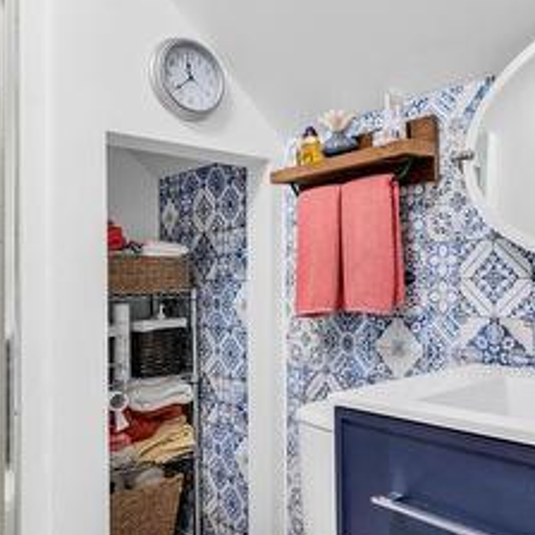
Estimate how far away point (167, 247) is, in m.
2.12
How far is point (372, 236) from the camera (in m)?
1.46
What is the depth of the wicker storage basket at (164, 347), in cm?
213.5
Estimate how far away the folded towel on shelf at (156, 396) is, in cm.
213.1
